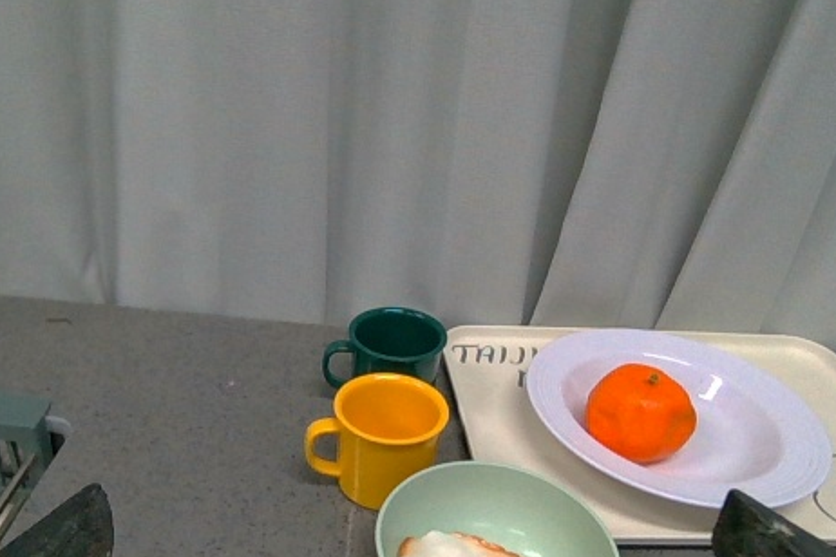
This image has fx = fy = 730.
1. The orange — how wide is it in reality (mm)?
76
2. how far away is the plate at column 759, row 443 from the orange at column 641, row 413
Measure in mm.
132
